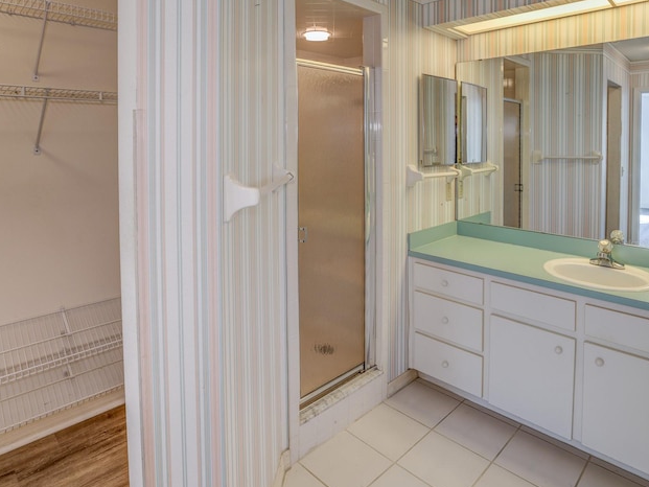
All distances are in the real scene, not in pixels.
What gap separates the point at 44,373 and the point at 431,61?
269 centimetres

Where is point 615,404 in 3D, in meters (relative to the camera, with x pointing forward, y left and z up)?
(1.81, -1.20, -0.67)

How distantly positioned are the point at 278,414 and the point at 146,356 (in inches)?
44.0

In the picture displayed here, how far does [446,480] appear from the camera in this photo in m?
1.92

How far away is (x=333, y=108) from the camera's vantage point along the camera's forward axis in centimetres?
221

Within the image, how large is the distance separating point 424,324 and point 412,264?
35 cm

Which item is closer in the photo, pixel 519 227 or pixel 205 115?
pixel 205 115

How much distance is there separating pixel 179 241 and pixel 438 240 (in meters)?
2.16

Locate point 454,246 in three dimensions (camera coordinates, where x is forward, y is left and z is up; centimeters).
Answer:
(259, -77, -2)

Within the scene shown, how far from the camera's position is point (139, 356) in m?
0.80

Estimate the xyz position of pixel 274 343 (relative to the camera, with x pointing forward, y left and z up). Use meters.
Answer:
(1.66, 0.19, -0.38)

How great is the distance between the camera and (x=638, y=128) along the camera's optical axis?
2117 millimetres

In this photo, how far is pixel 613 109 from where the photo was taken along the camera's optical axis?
216 centimetres

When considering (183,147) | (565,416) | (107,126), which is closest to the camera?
(183,147)

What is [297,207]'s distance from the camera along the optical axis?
1.95 meters

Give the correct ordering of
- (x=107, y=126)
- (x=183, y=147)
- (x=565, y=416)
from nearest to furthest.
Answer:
(x=183, y=147)
(x=565, y=416)
(x=107, y=126)

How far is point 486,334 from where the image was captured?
2231 mm

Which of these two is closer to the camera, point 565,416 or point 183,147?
point 183,147

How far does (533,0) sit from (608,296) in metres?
1.41

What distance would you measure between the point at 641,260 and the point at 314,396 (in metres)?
1.74

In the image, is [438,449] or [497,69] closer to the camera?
[438,449]

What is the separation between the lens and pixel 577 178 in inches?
91.6

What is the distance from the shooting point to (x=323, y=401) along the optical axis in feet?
7.29
